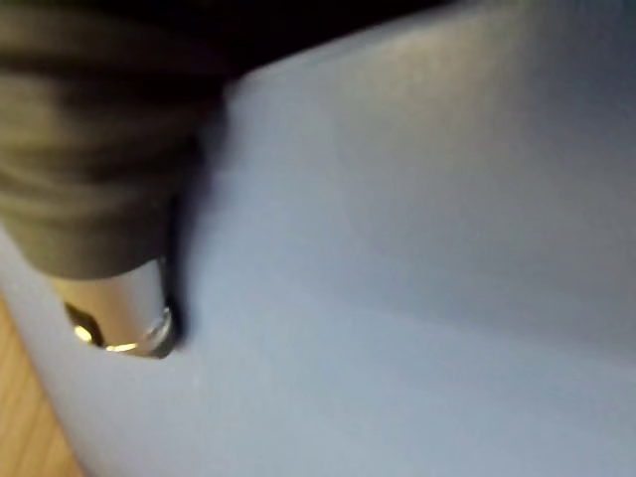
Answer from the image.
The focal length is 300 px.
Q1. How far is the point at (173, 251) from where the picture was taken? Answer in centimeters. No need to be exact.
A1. I'd say 13 centimeters.

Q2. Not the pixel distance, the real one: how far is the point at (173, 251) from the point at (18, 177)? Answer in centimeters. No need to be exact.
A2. My estimate is 6 centimeters.

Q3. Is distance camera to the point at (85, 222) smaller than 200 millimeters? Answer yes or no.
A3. yes

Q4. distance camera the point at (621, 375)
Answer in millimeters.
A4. The camera is 84 millimeters from the point at (621, 375).

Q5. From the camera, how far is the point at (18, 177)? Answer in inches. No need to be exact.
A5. Somewhere near 3 inches.

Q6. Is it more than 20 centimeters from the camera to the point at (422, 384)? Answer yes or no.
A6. no

